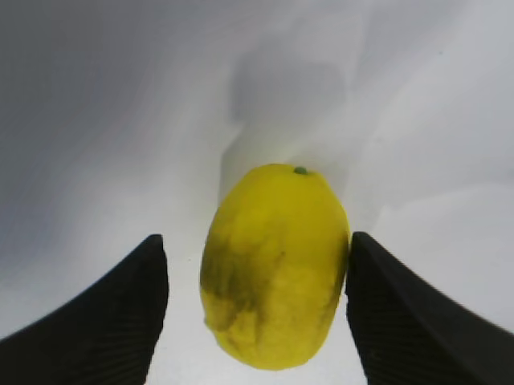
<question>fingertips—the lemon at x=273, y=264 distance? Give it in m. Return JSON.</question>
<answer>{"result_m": 0.018}</answer>
